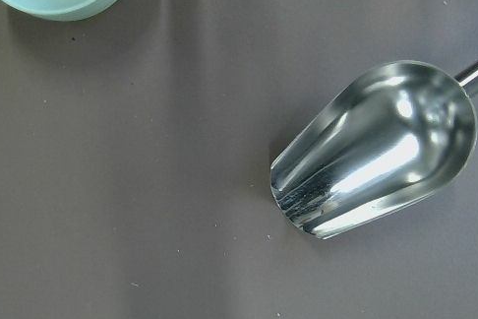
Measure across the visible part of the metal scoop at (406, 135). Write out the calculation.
Real size ≈ 10.0 cm
Edges: (376, 68), (433, 194)
Apparent size = √((433 - 376)² + (194 - 68)²) = 138 px
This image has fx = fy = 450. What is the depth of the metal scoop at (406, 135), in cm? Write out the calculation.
Distance from the camera = focal length · real size / apparent size = 450 · 10.0 / 138 = 32.6 cm
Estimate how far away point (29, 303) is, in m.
0.392
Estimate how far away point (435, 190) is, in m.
0.328
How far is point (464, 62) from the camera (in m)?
0.347
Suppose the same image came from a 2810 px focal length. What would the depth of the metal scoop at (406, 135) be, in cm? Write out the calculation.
Distance from the camera = focal length · real size / apparent size = 2810 · 10.0 / 138 = 203.6 cm
